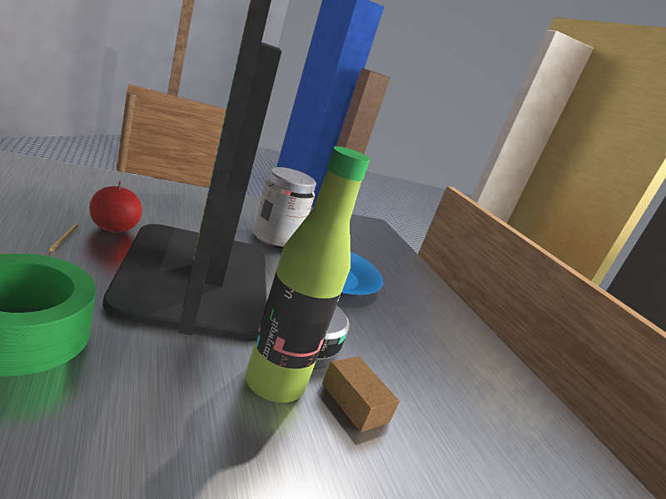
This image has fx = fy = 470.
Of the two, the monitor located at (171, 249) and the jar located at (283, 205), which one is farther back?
The jar.

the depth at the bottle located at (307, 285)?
38.2 cm.

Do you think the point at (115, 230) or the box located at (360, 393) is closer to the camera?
The box located at (360, 393).

